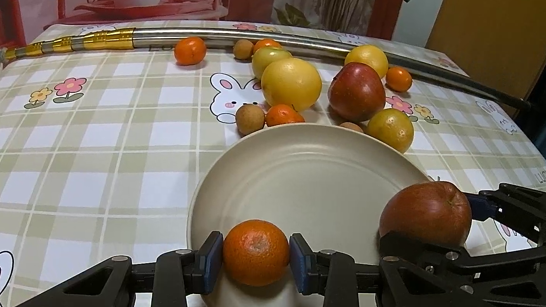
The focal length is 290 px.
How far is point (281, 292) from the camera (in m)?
0.16
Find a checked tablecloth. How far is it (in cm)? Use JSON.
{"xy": [85, 141], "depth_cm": 22.6}
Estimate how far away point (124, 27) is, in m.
0.42
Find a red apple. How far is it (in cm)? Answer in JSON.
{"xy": [356, 92], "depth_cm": 26.0}
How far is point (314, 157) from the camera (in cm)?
23.4
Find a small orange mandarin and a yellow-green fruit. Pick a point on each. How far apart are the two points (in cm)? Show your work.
Small orange mandarin: at (256, 252), depth ~ 13.5 cm
Yellow-green fruit: at (390, 129), depth ~ 23.5 cm
Gap in the image plane ~ 14.1 cm
Depth gap = 23.5 - 13.5 = 10.0 cm
Straight-line distance = sqrt(gap in the image plane**2 + depth gap**2) = sqrt(14.1**2 + 10.0**2) = 17.3 cm
